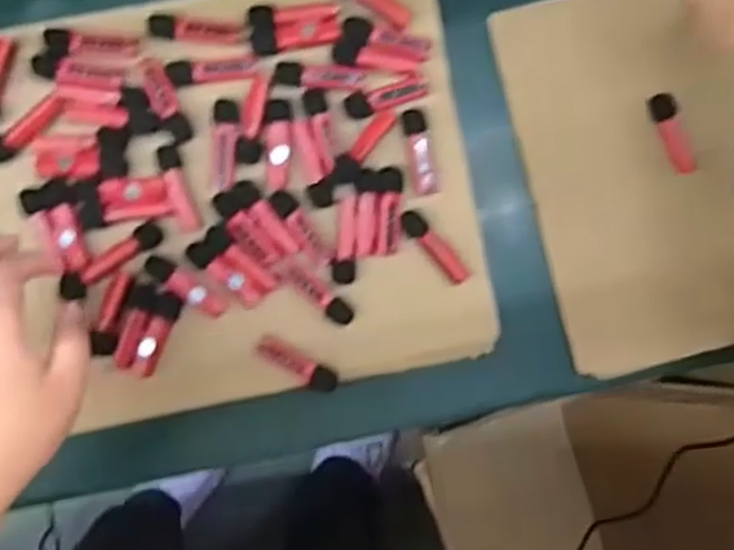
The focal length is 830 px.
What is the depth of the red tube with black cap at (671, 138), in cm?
64.6
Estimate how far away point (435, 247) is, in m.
0.610
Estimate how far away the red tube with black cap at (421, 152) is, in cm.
60.9
